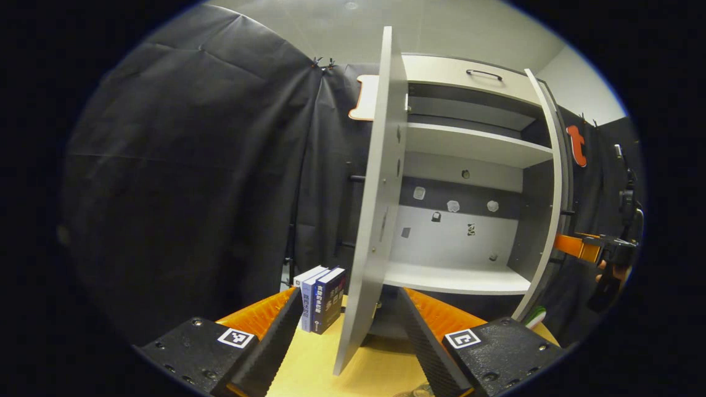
Looking through the camera, the spot at pixel column 398, row 280 is about 43.6 centimeters away.
The depth of the spot at pixel column 428, row 214 exceeds that of the spot at pixel column 369, row 240 by 46.3 centimeters.
Measured from the camera, the spot at pixel column 494, row 221 is 58.1 centimeters away.
Between the spot at pixel column 298, row 188 and the spot at pixel column 252, row 324, the more distant from the lens is the spot at pixel column 298, row 188.
The spot at pixel column 266, row 248 lies at roughly 70.5 centimeters from the camera.
Measured in 3D, the distance from the spot at pixel column 428, row 214 to the spot at pixel column 398, row 280 is 32.9 centimeters.
